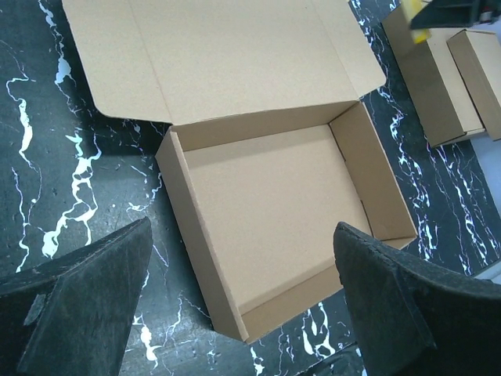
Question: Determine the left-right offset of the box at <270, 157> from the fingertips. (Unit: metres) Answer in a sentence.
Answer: To be in line with the box at <270, 157>, the fingertips should slide 0.031 metres to the right.

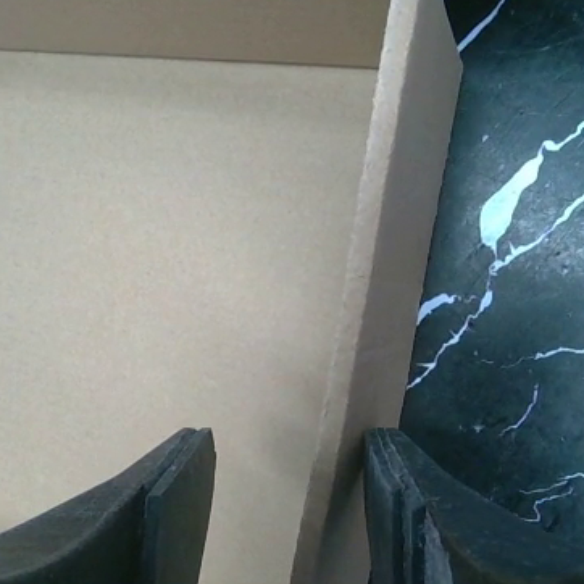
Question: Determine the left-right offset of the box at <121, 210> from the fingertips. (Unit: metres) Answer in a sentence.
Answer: To be in line with the box at <121, 210>, the fingertips should slide 0.056 metres to the left.

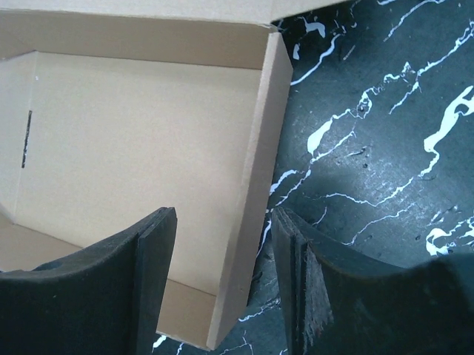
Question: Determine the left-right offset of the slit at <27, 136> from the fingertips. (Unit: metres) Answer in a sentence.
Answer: To be in line with the slit at <27, 136>, the fingertips should slide 0.206 metres to the left.

